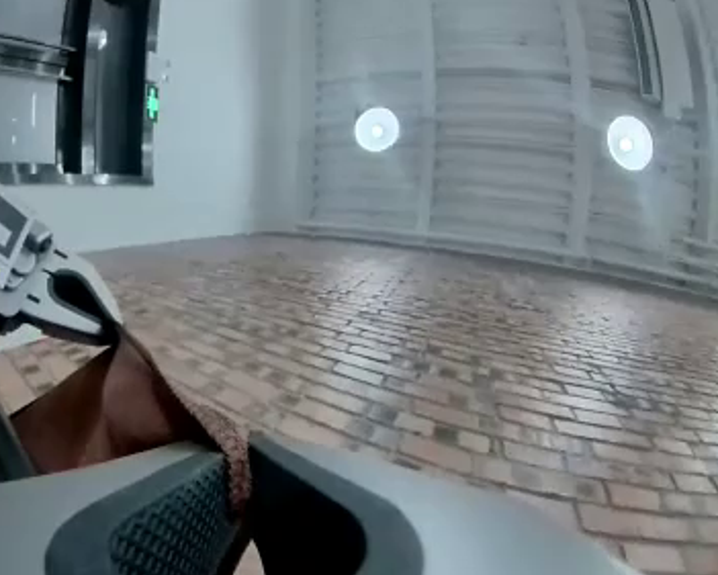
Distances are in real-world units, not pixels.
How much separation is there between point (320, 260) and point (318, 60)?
3653 millimetres

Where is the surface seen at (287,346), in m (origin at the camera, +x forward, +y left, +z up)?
(0.791, 0.182, -0.158)

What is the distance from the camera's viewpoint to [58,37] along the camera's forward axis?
3.700 ft

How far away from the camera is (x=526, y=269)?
2.884 metres

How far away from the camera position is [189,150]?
2.520 m

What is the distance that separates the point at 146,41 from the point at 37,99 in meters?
1.068

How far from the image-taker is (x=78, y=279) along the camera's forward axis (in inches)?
8.65

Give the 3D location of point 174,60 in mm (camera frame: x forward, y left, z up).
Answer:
(2114, 1561, 2192)

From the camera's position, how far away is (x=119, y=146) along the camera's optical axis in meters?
1.854

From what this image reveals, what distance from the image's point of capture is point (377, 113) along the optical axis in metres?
3.419

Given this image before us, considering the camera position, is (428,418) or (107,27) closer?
(428,418)

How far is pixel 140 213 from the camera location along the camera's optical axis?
83.02 inches

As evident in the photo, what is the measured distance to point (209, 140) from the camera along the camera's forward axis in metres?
2.747

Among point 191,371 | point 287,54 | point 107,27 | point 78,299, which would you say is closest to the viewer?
point 78,299

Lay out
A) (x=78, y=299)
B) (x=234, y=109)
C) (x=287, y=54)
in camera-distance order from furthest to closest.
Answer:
(x=287, y=54)
(x=234, y=109)
(x=78, y=299)

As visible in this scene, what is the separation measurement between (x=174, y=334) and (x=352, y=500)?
2.707 feet

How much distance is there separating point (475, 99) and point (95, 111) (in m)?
4.207

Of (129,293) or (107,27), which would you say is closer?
(129,293)

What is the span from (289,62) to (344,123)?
119.4 cm

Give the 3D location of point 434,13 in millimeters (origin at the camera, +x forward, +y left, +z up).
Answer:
(3511, -1304, 3613)

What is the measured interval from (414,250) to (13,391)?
10.603 ft

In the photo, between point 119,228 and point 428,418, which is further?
point 119,228

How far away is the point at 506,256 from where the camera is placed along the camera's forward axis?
3.781m
